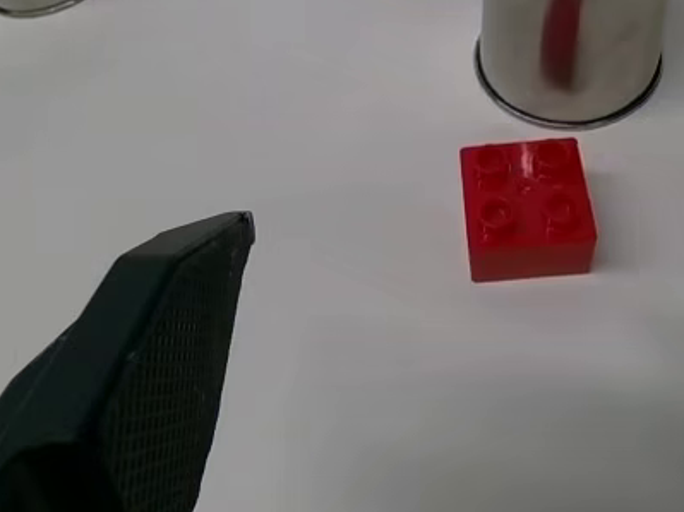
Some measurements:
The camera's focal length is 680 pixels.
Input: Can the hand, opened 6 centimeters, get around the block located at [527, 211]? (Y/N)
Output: Y
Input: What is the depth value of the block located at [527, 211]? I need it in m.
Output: about 0.170 meters
